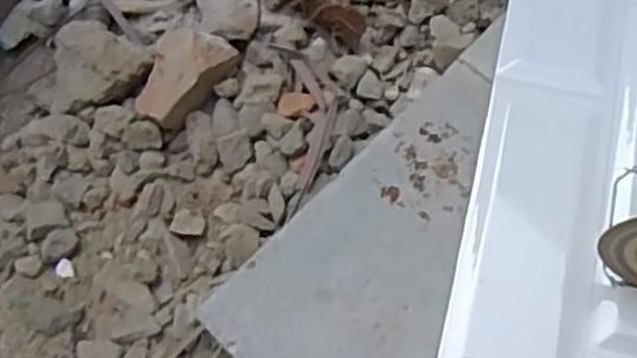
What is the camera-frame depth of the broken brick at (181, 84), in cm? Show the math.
Opposite edges: (216, 35), (162, 128)
Physical span across the line of sight: about 7.9 cm
Apparent span = sqrt((216 - 162)^2 + (128 - 35)^2) = 108 px
Focal length: about 760 px
Depth = focal length * physical span / apparent span = 760 * 7.9 / 108 = 55.6 cm
